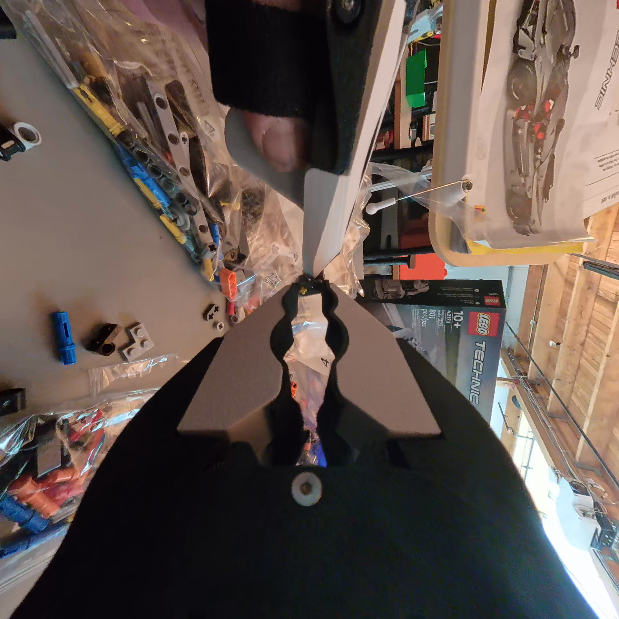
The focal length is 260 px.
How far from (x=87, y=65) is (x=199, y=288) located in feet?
0.389

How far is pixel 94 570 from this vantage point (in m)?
0.040

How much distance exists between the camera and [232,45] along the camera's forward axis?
0.221 ft

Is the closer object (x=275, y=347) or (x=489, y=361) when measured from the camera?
(x=275, y=347)

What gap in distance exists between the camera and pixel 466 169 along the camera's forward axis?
235 mm

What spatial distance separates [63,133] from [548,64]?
0.388m

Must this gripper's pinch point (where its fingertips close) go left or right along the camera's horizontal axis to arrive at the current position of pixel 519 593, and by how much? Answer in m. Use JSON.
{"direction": "right", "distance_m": 0.030}

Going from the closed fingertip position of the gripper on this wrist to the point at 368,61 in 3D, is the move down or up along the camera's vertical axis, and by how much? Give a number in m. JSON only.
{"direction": "up", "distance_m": 0.044}

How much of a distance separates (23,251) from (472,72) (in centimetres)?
33.3

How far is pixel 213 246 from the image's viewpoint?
165mm

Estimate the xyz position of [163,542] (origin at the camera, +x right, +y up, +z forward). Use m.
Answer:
(-0.024, -0.038, 0.043)

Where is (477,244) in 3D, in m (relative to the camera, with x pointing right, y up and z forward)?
(0.173, 0.067, 0.267)

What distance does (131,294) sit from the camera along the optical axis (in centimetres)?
14.5

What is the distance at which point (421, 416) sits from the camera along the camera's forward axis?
0.220 ft

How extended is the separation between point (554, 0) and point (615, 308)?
5593 millimetres

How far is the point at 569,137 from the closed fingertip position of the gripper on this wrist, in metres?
0.354

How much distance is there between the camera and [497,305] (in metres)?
0.406

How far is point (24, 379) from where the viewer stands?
108 mm

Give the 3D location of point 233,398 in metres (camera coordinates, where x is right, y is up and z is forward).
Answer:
(-0.021, -0.024, 0.071)

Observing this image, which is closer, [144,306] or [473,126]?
[144,306]

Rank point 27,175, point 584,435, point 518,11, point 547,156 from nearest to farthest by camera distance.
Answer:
point 27,175 → point 518,11 → point 547,156 → point 584,435

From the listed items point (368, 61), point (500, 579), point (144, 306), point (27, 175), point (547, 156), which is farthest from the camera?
point (547, 156)

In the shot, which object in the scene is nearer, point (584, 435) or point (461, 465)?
point (461, 465)

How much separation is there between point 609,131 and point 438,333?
1.060 ft

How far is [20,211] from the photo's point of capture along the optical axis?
104 mm

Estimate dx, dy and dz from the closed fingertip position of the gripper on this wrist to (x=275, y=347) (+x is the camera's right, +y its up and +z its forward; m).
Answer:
(-0.013, -0.028, -0.059)

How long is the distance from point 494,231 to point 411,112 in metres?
1.978
